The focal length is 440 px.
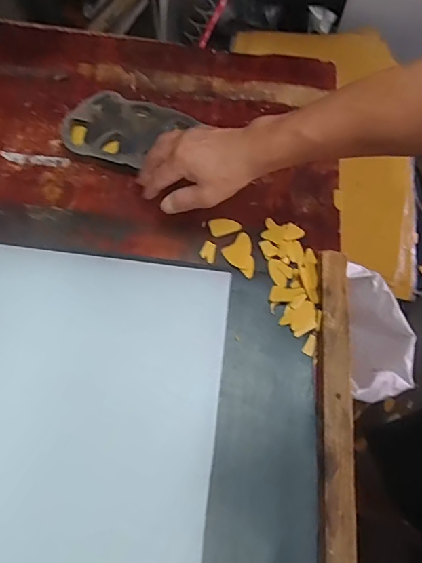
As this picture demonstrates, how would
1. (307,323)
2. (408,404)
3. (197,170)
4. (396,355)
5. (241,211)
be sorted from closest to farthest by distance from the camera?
1. (197,170)
2. (307,323)
3. (241,211)
4. (396,355)
5. (408,404)

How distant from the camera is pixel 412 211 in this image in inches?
49.01

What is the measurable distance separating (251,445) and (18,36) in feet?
2.254

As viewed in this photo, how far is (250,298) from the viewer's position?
541mm

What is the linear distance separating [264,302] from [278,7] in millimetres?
1617

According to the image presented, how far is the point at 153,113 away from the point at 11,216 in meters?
0.236

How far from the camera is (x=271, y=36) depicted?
5.079 ft

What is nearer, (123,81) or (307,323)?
(307,323)

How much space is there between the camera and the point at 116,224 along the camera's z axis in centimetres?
57.3

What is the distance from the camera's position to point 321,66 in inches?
26.66

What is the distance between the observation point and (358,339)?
3.329 feet

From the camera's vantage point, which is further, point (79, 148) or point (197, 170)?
point (79, 148)

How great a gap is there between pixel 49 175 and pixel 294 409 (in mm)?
434

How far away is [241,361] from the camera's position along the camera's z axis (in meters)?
0.510

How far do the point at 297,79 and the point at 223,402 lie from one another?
511 mm

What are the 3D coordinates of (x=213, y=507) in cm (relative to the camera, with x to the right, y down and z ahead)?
(0.3, 23.3, 45.8)

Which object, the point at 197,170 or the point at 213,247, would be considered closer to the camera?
the point at 197,170

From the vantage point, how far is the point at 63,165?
59.9cm

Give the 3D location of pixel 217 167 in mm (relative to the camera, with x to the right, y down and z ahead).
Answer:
(7, -122, 467)

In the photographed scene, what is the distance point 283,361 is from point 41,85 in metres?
0.526

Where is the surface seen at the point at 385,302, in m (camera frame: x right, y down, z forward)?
(0.406, 0.049, 1.011)

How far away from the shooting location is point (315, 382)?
1.646 feet

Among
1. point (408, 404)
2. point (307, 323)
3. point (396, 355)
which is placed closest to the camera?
point (307, 323)
